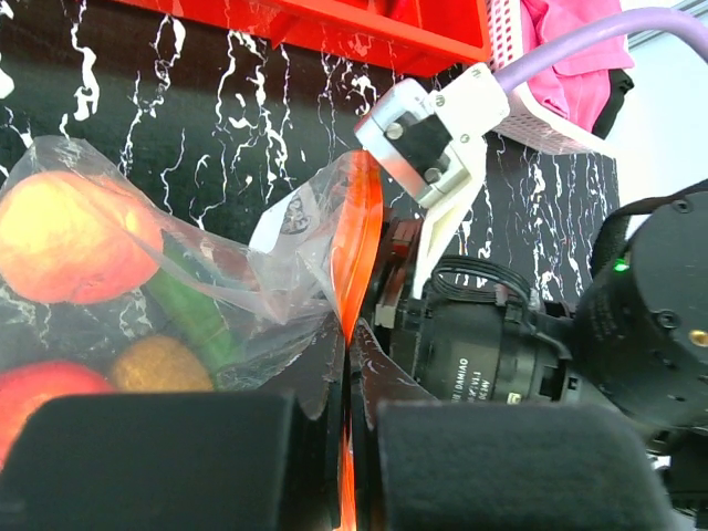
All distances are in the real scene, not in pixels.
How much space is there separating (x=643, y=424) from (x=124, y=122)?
0.346 m

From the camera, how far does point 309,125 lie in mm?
394

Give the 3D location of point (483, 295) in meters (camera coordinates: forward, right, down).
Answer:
(0.187, 0.056, 0.011)

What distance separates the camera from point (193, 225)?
323mm

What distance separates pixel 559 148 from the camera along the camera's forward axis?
58.6cm

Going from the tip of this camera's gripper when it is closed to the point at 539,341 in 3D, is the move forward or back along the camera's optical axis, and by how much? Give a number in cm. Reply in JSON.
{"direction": "forward", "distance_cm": 1.9}

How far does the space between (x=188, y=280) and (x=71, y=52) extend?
0.173 meters

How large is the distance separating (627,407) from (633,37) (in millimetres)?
933

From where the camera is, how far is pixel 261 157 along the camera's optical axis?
363 millimetres

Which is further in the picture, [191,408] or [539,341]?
[539,341]

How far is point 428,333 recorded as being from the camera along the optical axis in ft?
0.576

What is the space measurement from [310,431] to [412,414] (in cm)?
1.5

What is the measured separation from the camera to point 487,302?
0.184 metres

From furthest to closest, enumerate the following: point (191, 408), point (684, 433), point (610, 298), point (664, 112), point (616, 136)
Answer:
point (664, 112), point (616, 136), point (684, 433), point (610, 298), point (191, 408)

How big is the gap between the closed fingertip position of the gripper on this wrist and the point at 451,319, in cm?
5.0

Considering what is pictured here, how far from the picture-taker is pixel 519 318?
0.575ft

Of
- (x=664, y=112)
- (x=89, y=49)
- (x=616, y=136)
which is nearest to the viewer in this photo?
(x=89, y=49)

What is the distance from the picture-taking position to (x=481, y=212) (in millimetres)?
529

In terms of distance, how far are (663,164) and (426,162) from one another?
2.681 feet

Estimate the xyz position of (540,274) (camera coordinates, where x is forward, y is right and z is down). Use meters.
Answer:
(0.591, 0.254, 0.007)

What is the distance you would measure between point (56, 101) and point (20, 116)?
2.4cm

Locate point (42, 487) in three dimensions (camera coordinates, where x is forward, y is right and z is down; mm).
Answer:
(30, -22, 15)

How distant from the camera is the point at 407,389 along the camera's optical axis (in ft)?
0.278

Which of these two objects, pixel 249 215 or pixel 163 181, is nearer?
pixel 163 181

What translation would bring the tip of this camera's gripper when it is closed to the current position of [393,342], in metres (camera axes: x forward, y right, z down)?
(0.010, 0.016, 0.007)

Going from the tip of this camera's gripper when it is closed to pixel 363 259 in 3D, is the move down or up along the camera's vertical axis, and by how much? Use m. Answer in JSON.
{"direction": "up", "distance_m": 0.022}

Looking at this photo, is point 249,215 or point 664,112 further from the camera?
point 664,112
